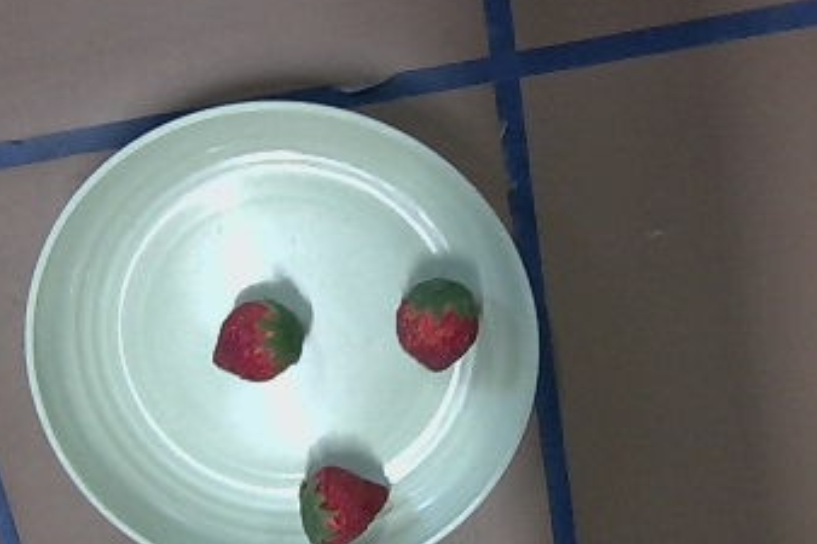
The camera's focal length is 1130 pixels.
Would the plate at (308, 204) fit inside a box that only just holds the strawberry at (436, 313)?
no
If a lidar swept both from the same distance, which of the plate at (308, 204) or the strawberry at (436, 313) would it hit with more beams?
the plate
